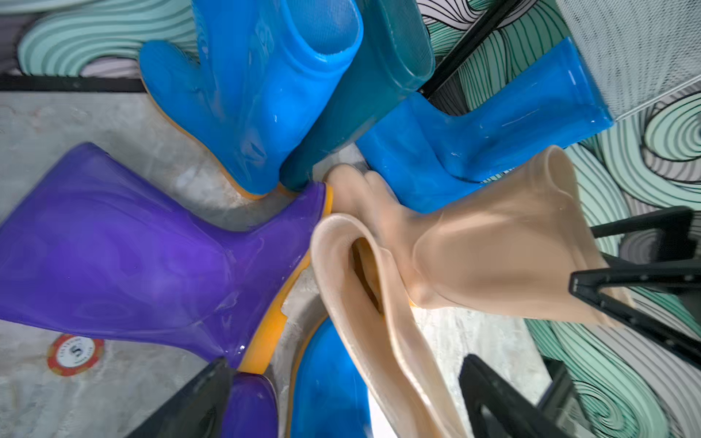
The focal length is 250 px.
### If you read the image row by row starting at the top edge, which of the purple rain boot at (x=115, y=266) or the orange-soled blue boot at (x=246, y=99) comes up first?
the orange-soled blue boot

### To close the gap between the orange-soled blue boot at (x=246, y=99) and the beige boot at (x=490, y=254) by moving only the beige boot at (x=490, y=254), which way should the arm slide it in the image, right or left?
left

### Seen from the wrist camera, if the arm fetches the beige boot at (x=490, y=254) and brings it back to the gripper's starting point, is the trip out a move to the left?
no

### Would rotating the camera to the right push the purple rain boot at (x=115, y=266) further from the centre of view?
yes

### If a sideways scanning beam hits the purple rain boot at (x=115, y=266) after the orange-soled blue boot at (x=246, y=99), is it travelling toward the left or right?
left

